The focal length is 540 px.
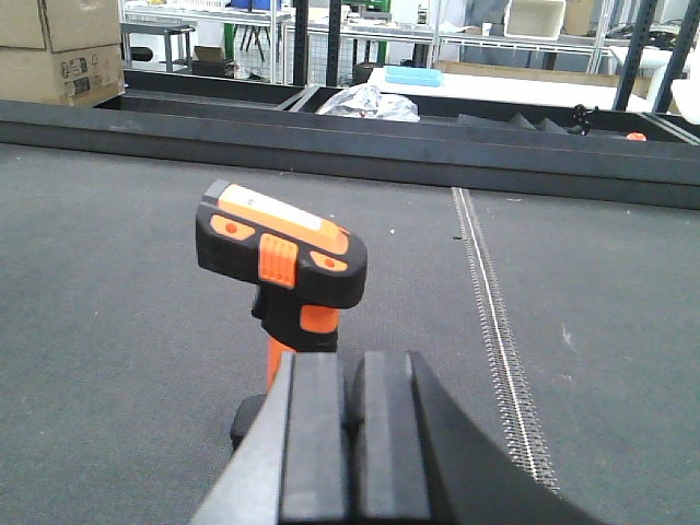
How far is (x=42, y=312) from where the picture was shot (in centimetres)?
52.2

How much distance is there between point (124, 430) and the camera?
396 millimetres

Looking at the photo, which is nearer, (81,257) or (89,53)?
(81,257)

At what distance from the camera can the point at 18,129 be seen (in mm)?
952

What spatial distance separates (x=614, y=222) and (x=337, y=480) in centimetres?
84.4

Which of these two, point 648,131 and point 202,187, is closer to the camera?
point 202,187

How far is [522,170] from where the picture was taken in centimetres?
89.8

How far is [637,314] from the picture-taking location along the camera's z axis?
1.931 ft

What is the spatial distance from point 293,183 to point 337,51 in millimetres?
1190

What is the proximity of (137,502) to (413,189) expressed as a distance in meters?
0.656

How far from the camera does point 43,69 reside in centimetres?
94.1

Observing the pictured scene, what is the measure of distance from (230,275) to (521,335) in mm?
337

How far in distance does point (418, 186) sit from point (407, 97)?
3.446ft

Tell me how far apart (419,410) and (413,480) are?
15 millimetres

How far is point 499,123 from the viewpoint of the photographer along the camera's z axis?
1.845 meters

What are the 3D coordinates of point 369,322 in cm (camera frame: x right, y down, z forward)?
(2.3, 7.8, 54.3)

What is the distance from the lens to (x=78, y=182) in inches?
32.65

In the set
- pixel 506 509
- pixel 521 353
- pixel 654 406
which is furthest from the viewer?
pixel 521 353

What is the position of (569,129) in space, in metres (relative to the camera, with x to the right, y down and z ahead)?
(0.729, -0.376, 1.774)

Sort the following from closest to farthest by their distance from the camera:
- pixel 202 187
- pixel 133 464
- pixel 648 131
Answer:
pixel 133 464 < pixel 202 187 < pixel 648 131

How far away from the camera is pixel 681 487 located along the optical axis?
382mm

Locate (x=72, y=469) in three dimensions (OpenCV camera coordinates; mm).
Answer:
(-181, 149, 364)
